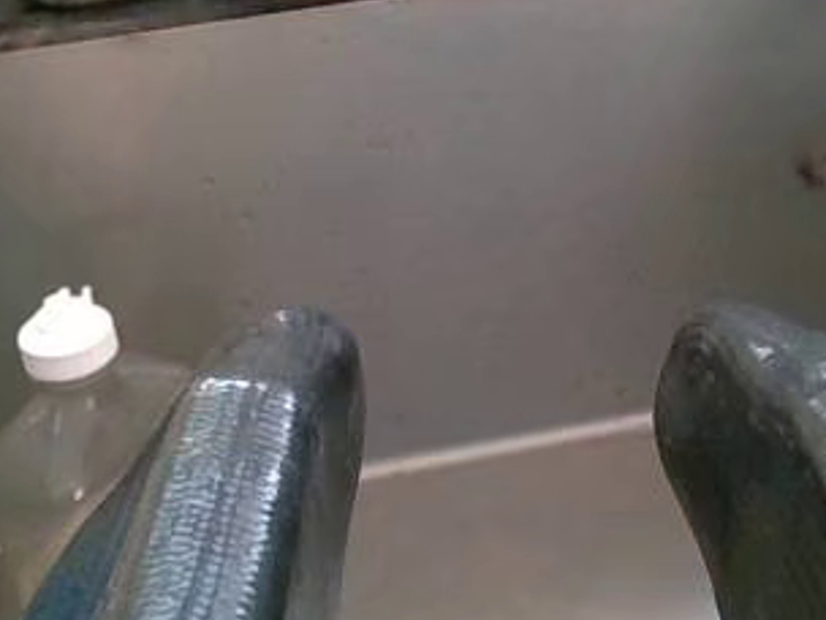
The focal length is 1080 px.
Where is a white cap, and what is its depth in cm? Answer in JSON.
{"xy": [66, 343], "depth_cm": 32.8}
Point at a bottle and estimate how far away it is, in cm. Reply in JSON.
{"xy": [72, 444], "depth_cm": 33.5}
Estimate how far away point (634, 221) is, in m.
0.460
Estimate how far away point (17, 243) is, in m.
0.409
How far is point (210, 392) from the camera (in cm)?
7.3
